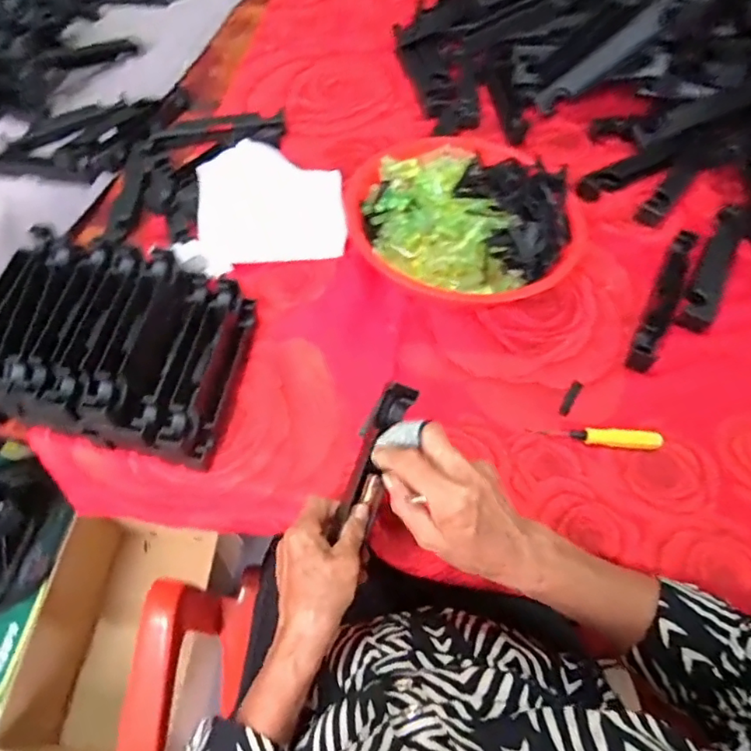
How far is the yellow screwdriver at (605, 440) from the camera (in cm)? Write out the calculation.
Opposite edges: (530, 432), (665, 440)
Actual span across the view ≈ 13.1 cm
Span in the image = √((665 - 530)² + (440 - 432)²) = 135 px
Focal length ≈ 550 px
Distance = focal length · actual span / span in the image = 550 · 13.1 / 135 = 53.4 cm
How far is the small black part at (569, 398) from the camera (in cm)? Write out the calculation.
Opposite edges: (579, 381), (560, 415)
Actual span across the view ≈ 3.9 cm
Span in the image = √((579 - 560)² + (415 - 381)²) = 39 px
Distance = focal length · actual span / span in the image = 550 · 3.9 / 39 = 55.0 cm
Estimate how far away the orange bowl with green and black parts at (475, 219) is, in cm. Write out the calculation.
Opposite edges: (348, 224), (572, 226)
Actual span across the view ≈ 26.0 cm
Span in the image = √((572 - 348)² + (226 - 224)²) = 224 px
Distance = focal length · actual span / span in the image = 550 · 26.0 / 224 = 63.8 cm
